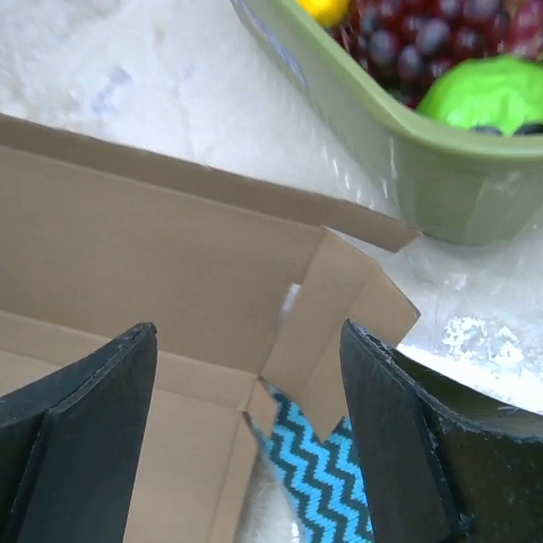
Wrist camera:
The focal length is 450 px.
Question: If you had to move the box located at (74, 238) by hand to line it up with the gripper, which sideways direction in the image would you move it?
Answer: right

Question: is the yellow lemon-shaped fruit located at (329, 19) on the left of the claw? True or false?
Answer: false

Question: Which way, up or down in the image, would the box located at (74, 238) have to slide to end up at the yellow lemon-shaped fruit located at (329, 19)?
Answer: up

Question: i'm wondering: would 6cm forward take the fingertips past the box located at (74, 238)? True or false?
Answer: false

